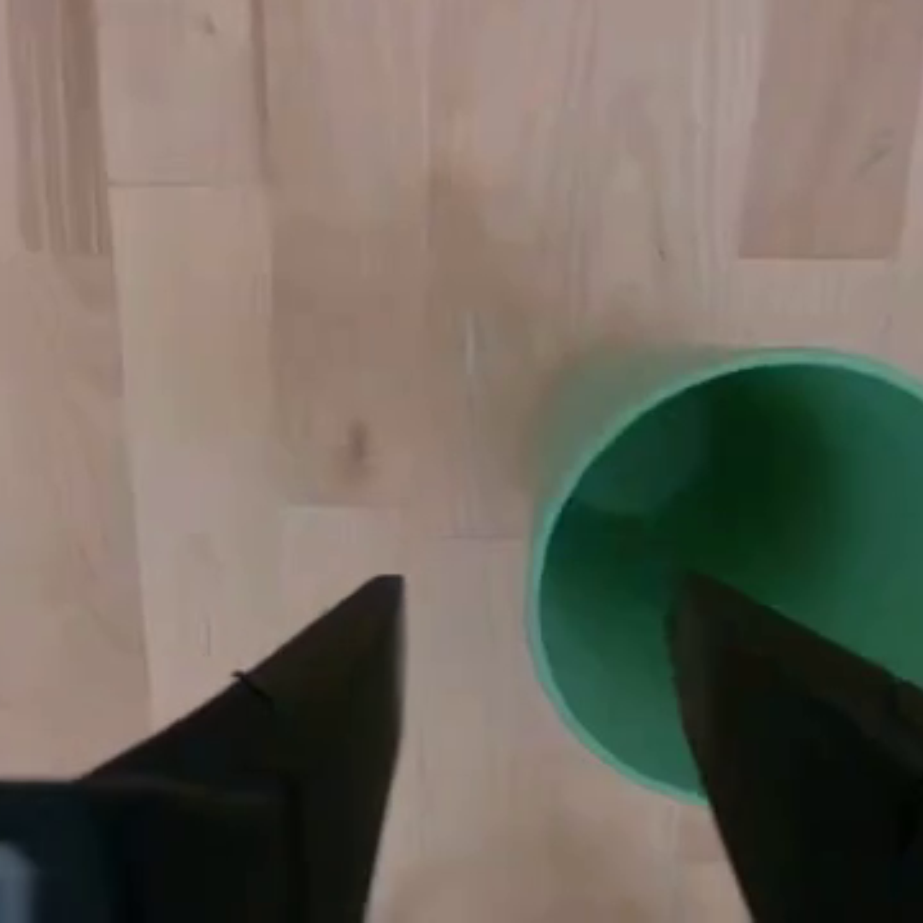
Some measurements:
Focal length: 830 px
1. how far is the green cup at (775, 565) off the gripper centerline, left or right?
2.8 inches right
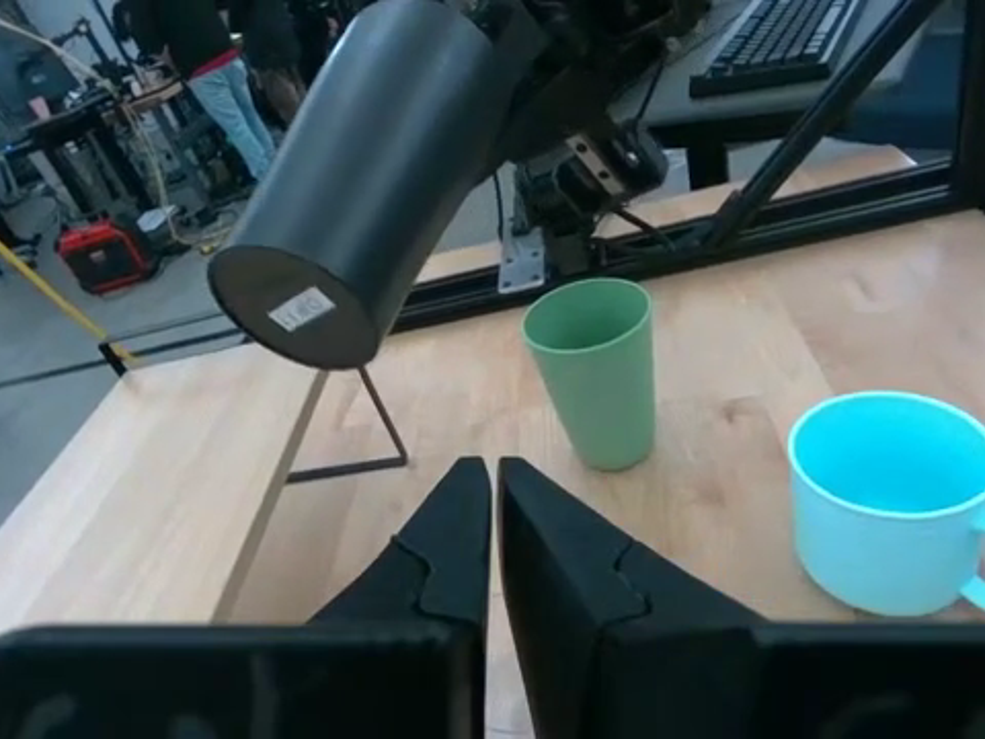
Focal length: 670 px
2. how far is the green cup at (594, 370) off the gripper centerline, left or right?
3.6 inches right
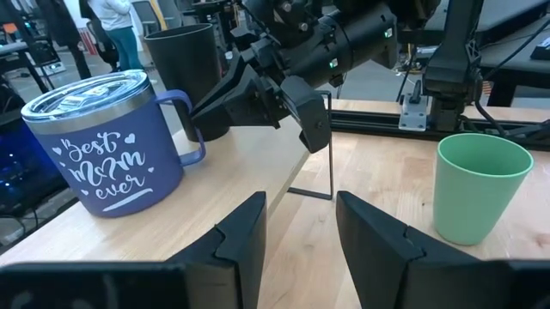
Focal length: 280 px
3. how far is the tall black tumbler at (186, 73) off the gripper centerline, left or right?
4.3 inches left
